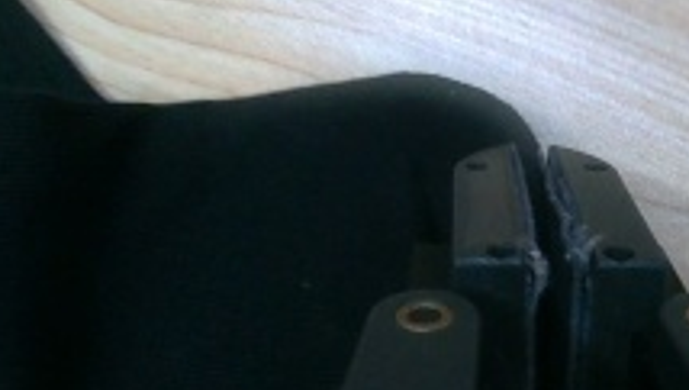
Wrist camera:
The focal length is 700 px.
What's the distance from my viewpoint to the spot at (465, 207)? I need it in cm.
Approximately 9cm.
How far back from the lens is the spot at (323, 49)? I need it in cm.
About 14cm.
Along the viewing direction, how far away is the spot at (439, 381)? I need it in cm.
About 6cm.
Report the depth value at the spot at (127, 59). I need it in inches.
Maybe 6in.
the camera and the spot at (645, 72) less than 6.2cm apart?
No.
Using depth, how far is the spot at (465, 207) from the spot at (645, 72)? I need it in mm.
The distance is about 60mm.
